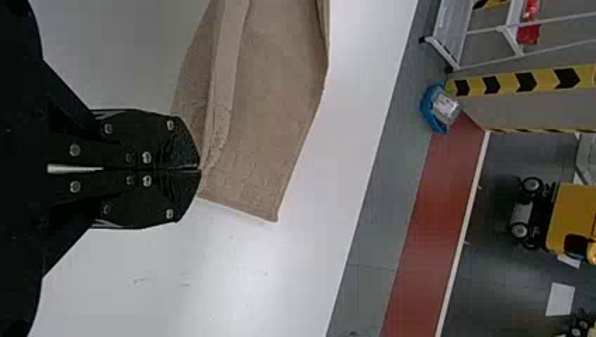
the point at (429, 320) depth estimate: 2.45 m
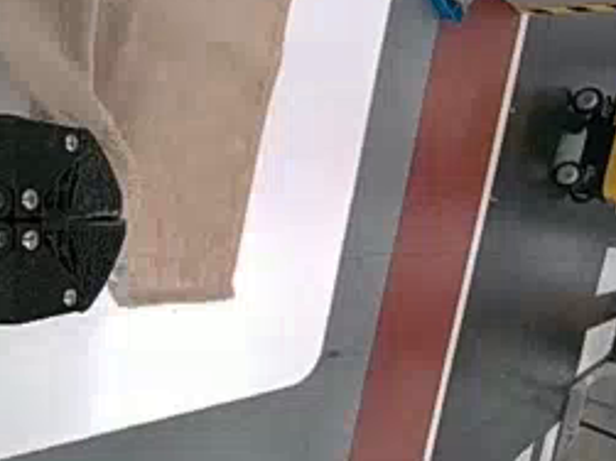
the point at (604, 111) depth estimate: 3.70 m
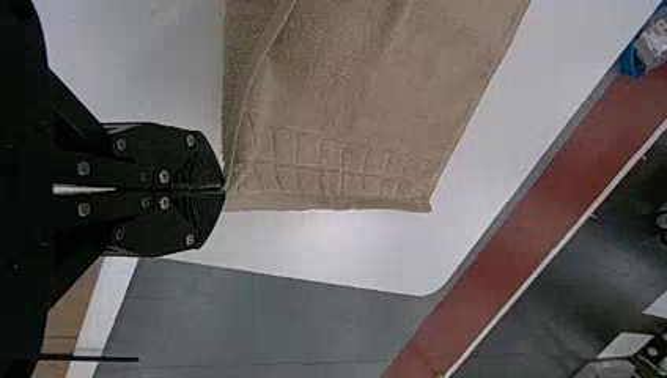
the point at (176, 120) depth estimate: 0.29 m
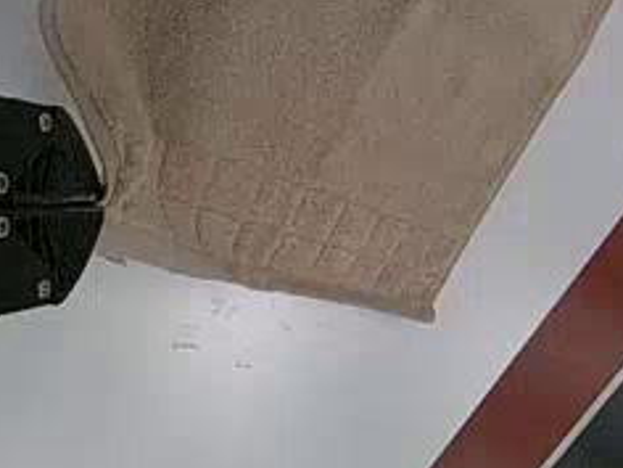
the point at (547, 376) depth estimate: 2.38 m
